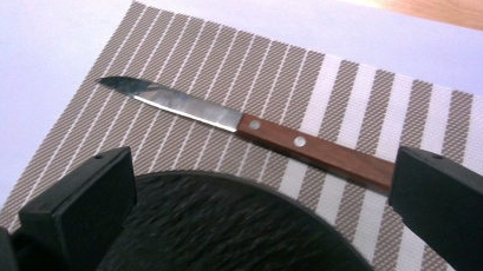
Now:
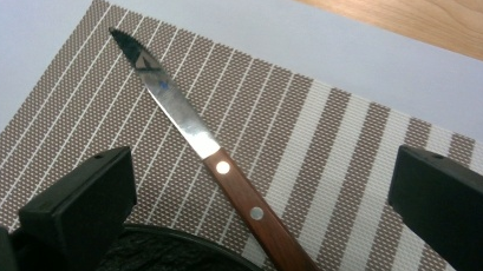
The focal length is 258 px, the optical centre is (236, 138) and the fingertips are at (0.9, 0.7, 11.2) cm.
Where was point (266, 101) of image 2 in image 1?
[285, 75]
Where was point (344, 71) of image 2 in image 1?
[351, 46]
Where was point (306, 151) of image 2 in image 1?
[324, 114]
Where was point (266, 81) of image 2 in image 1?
[284, 58]
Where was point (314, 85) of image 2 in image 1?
[326, 59]
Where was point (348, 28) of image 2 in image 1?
[352, 11]
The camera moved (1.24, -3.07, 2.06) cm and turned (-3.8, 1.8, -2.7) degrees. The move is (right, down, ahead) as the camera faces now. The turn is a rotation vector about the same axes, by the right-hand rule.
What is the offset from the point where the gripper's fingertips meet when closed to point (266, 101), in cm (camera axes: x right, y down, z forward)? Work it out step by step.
In image 1: (285, 75)
Lens distortion: small
With the camera's turn undone = (285, 75) rotated by (3.8, -1.8, 2.7) degrees = (281, 59)
Parallax in y = 59 - 101 = -42 px
Pixels from centre = 59 - 138 = -79 px
Depth = (focal length * move down - pixels from centre * move ahead) / parallax = (258 * (-3.07) - (-79) * 2.06) / (-42) = (-792.06 - (-162.74)) / (-42) = -629.32 / (-42) = 15.0 cm
Right of the camera = (x - centre x) * depth / focal length = (266 - 236) * 15.0 / 258 = 1.7 cm
Down from the camera = (y - centre y) * depth / focal length = (101 - 138) * 15.0 / 258 = -2.2 cm
Offset = (right, down, depth) - fingertips = (1.7, -2.2, 15.0) - (0.9, 0.7, 11.2) = (0.8, -2.9, 3.8) cm
Would closing now pinch that exact spot? no
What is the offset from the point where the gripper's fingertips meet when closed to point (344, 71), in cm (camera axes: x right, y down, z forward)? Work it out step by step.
In image 1: (351, 46)
Lens distortion: small
With the camera's turn undone = (351, 46) rotated by (3.8, -1.8, 2.7) degrees = (349, 33)
Parallax in y = 33 - 71 = -38 px
Pixels from centre = 33 - 138 = -105 px
Depth = (focal length * move down - pixels from centre * move ahead) / parallax = (258 * (-3.07) - (-105) * 2.06) / (-38) = (-792.06 - (-216.3)) / (-38) = -575.76 / (-38) = 15.2 cm
Right of the camera = (x - centre x) * depth / focal length = (344 - 236) * 15.2 / 258 = 6.4 cm
Down from the camera = (y - centre y) * depth / focal length = (71 - 138) * 15.2 / 258 = -3.9 cm
Offset = (right, down, depth) - fingertips = (6.4, -3.9, 15.2) - (0.9, 0.7, 11.2) = (5.5, -4.6, 4.0) cm
Would closing now pinch that exact spot? no
